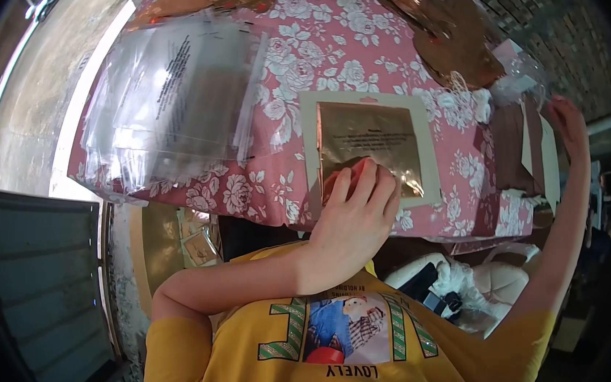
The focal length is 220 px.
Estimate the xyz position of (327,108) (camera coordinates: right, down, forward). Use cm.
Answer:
(2.8, -10.5, 26.8)

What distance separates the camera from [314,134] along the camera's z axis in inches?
10.47

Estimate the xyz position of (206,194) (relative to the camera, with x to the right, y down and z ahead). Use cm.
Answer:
(-11.7, 0.5, 24.5)

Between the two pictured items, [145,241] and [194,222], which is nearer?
[145,241]

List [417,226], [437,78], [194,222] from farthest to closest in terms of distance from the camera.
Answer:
[194,222] > [437,78] > [417,226]

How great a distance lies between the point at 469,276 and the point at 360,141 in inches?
28.80

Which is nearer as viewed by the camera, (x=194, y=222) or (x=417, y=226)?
(x=417, y=226)

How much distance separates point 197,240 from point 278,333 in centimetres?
93.6

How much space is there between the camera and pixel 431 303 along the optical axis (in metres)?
0.58

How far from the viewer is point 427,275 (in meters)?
0.62

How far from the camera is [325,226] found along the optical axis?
21.4 centimetres

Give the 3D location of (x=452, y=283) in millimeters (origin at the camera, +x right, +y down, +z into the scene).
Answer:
(513, 332, 609)

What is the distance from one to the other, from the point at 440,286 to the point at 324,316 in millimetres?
641

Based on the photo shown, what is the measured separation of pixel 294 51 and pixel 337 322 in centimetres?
34.4

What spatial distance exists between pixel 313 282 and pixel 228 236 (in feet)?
3.40

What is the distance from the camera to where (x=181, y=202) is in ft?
0.79

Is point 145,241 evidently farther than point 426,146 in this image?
Yes

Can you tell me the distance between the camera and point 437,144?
29.4cm

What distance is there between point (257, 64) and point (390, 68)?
204 mm

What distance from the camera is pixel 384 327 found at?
7.39 inches

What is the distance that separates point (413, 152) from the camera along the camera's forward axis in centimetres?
27.7

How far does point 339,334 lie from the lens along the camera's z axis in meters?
0.19

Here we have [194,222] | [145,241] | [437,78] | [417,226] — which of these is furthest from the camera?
[194,222]
